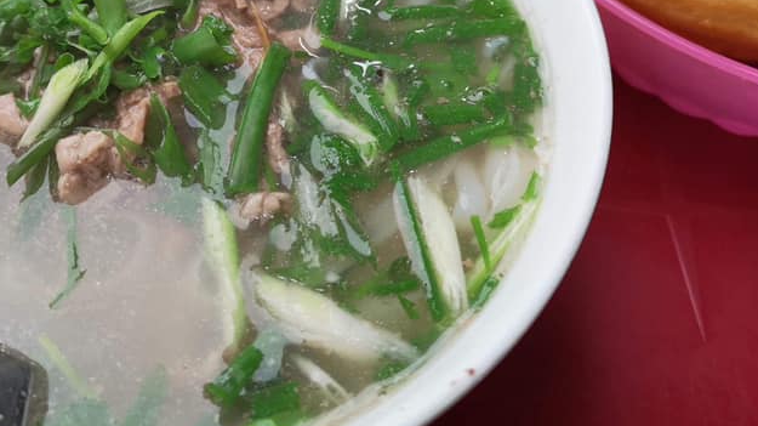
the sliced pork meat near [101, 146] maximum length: 36 mm
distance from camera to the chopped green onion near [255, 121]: 264 mm
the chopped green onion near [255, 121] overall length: 35 mm
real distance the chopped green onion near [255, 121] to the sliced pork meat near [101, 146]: 35 mm
